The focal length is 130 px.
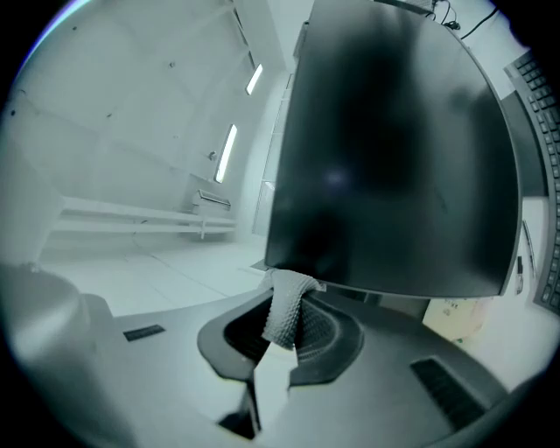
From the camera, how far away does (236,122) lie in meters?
3.002

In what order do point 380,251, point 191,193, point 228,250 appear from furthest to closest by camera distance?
1. point 191,193
2. point 228,250
3. point 380,251

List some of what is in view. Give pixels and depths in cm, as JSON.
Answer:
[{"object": "small grey textured cloth", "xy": [284, 317], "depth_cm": 7.6}]

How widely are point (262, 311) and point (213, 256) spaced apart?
182.6 centimetres

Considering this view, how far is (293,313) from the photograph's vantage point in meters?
0.078

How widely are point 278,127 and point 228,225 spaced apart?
2575 mm

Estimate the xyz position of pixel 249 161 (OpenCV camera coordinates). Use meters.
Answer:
(-0.753, -1.432, 2.865)

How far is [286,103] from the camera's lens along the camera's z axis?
2.702 metres

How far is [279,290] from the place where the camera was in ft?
0.294

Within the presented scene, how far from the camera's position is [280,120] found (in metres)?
2.720

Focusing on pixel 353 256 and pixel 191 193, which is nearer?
pixel 353 256

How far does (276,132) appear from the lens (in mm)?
2734

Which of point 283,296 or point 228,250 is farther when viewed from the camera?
point 228,250

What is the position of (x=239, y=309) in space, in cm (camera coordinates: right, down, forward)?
(-2.6, 5.2, 7.0)

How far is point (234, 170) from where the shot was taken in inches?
116.32

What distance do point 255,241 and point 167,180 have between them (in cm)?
203.8

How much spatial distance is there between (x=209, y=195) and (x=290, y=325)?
270.5 centimetres

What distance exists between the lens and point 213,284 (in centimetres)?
97.0
